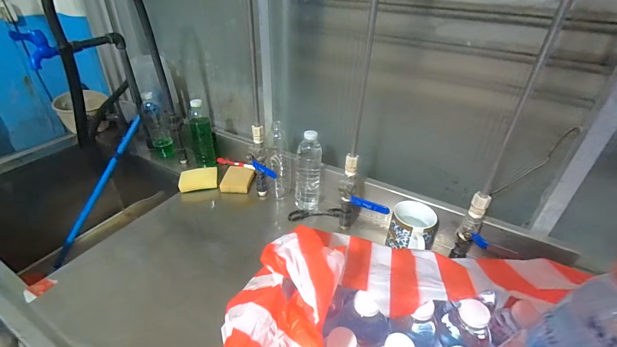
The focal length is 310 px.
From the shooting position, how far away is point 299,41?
0.826 meters

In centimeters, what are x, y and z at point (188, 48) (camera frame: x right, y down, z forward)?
(-39.2, -40.7, 101.5)

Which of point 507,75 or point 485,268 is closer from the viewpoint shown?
point 485,268

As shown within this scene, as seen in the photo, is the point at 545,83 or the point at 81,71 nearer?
the point at 545,83

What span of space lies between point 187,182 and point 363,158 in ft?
1.589

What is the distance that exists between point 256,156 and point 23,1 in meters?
0.959

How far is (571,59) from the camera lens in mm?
660

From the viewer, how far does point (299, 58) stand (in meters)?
0.836

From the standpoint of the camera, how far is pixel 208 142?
3.060 feet

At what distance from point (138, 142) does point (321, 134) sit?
0.704 meters

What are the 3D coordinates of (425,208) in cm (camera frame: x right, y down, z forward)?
(25.5, 7.7, 68.1)

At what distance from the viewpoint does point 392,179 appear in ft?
2.659

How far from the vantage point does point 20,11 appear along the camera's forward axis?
1000 mm

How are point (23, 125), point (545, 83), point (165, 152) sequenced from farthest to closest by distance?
point (23, 125)
point (165, 152)
point (545, 83)

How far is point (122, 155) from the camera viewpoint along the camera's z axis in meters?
1.056

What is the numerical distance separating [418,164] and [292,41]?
1.488ft

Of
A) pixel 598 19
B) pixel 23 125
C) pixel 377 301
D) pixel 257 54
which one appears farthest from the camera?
pixel 23 125

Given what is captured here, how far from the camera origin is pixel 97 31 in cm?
112.6

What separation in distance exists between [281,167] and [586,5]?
2.422 feet

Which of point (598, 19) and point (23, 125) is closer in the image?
point (598, 19)

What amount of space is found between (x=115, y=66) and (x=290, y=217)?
95.5 cm

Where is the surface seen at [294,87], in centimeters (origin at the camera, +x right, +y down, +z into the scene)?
(-3.8, -23.6, 85.8)

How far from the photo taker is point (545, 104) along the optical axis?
70.7cm
